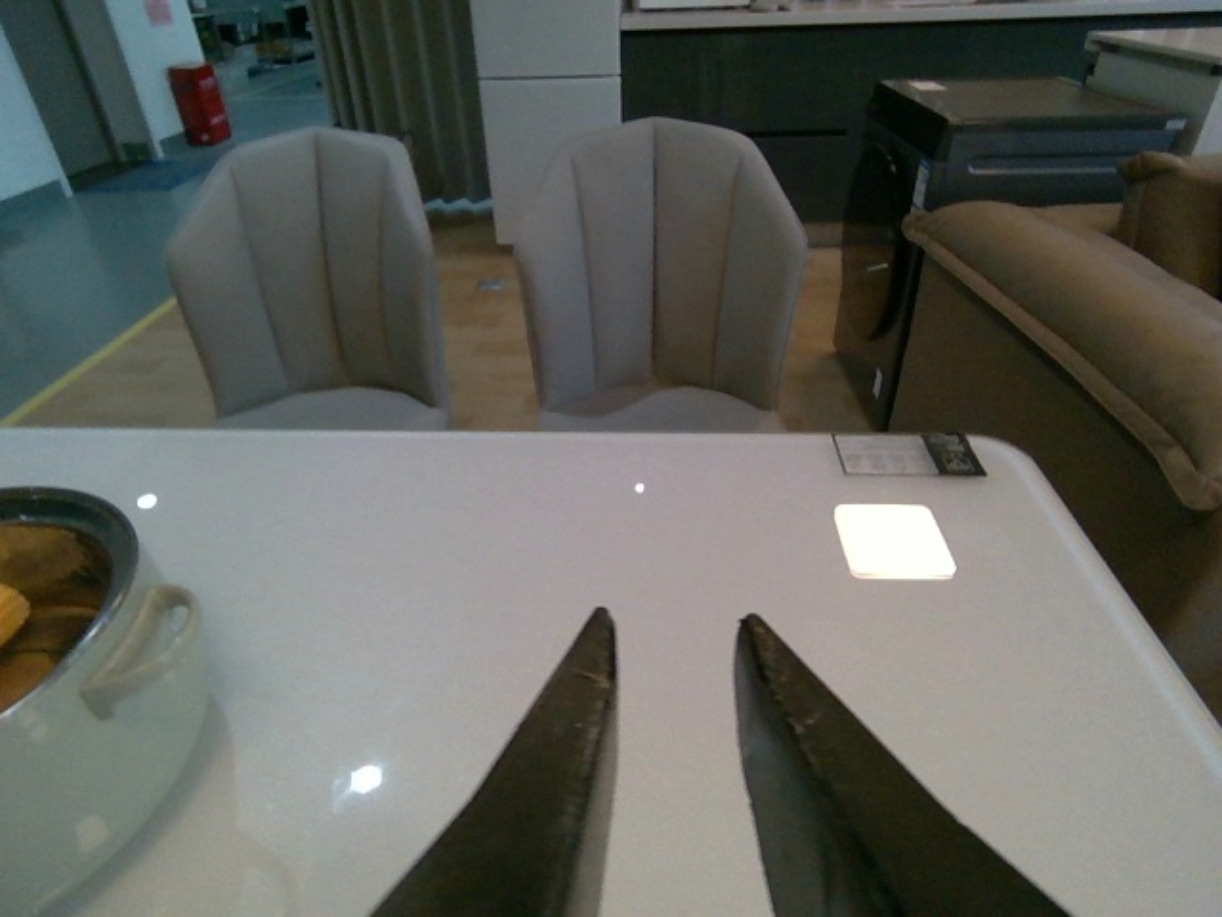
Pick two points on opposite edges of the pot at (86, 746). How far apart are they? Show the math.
Physical size ~ 20.3 cm
Edge pixels: (104, 499), (104, 864)
Size in pixels = 864 - 499 = 365 px
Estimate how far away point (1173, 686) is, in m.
0.530
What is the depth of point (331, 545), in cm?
66.8
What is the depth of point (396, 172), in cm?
122.1
